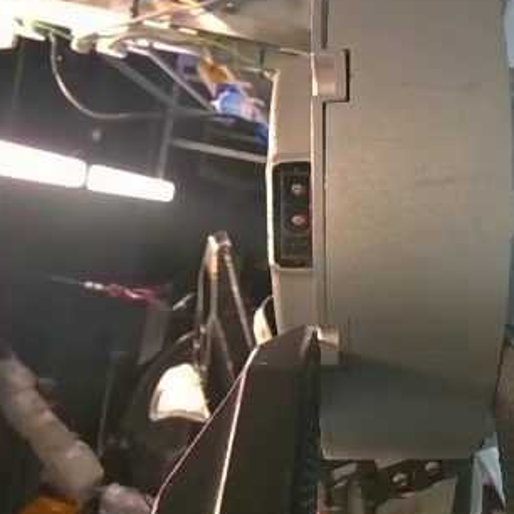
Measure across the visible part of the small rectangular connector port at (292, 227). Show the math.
True size ≈ 1.6 cm
Edge pixels: (292, 163), (292, 267)
Size in the image = 267 − 163 = 104 px
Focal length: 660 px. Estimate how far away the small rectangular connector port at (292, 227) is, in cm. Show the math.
Distance from the camera = focal length × true size ÷ size in the image = 660 × 1.6 ÷ 104 = 10.2 cm
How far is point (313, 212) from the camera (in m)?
0.090
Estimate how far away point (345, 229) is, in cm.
9.0
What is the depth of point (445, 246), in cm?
9.0
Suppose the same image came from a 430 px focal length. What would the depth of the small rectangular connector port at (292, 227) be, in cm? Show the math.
Distance from the camera = focal length × true size ÷ size in the image = 430 × 1.6 ÷ 104 = 6.6 cm
